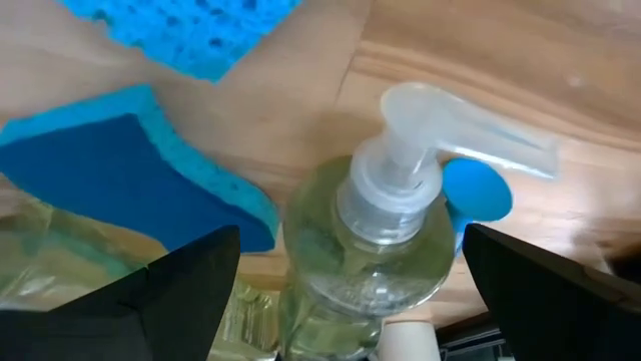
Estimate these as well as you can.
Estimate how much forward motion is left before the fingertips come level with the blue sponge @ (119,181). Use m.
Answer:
0.02
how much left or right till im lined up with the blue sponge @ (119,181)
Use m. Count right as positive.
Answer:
-0.09
